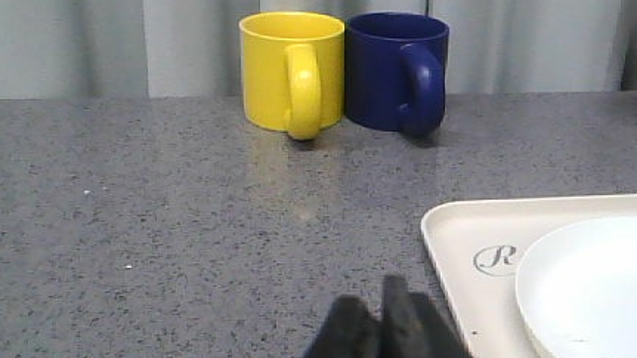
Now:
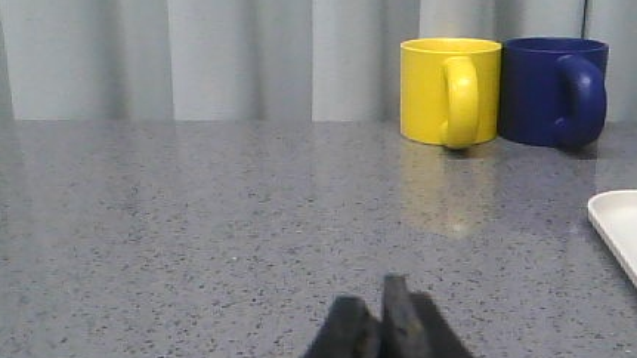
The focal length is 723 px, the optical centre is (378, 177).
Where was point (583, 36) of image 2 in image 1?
[427, 12]
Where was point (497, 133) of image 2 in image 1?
[343, 115]
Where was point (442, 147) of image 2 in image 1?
[286, 135]
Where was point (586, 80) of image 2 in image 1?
[425, 73]
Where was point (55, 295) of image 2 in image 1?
out of view
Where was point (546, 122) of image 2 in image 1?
[389, 107]
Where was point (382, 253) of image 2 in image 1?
[215, 294]
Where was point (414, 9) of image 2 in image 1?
out of view
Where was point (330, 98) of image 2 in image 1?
[168, 73]
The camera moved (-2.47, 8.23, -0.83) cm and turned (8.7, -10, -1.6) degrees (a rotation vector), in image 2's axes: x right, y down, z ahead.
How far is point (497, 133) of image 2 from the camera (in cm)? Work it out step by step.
Match in image 1: (343, 115)
Lens distortion: small
Without the rotation = (343, 115) rotated by (-8.7, 10, 1.6) degrees = (470, 226)
Shift in y = 226 - 133 = 93 px
Pixels from centre = 226 - 177 = 49 px
Depth = (focal length * move down - pixels from centre * move ahead) / shift = (723 * 8.23 - 49 * (-0.83)) / 93 = (5950.29 - (-40.67)) / 93 = 5990.96 / 93 = 64.4 cm
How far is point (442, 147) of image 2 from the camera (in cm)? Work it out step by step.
Match in image 1: (286, 135)
Lens distortion: small
Without the rotation = (286, 135) rotated by (-8.7, 10, 1.6) degrees = (413, 244)
Shift in y = 244 - 147 = 97 px
Pixels from centre = 244 - 177 = 67 px
Depth = (focal length * move down - pixels from centre * move ahead) / shift = (723 * 8.23 - 67 * (-0.83)) / 97 = (5950.29 - (-55.61)) / 97 = 6005.9 / 97 = 61.9 cm
